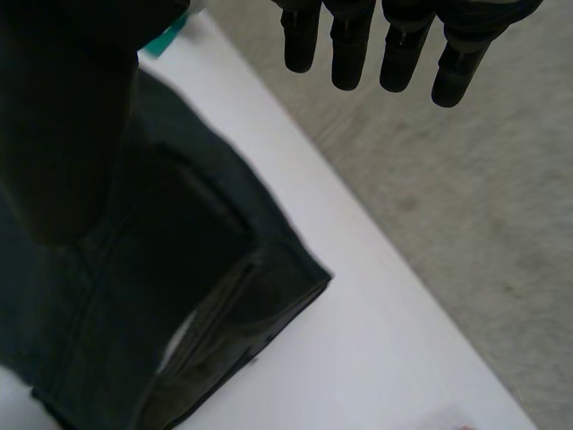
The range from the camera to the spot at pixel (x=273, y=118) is 665 mm.
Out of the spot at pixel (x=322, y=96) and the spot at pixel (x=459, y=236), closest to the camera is the spot at pixel (x=459, y=236).
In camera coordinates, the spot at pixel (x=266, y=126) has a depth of 612 mm.
